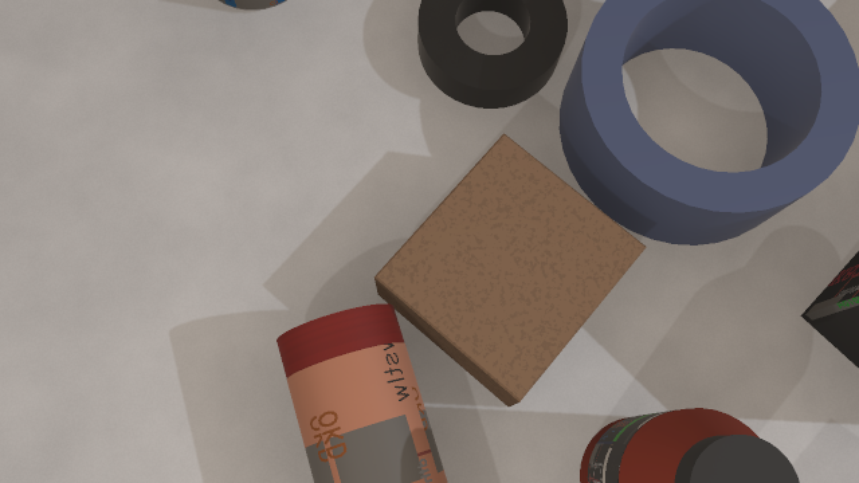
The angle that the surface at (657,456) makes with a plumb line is 28°.
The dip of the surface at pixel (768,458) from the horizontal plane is 0°.
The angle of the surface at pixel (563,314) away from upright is 90°.
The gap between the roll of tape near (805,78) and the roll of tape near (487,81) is 7 mm.
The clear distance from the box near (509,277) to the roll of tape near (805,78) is 14 mm.
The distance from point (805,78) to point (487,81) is 125 mm.
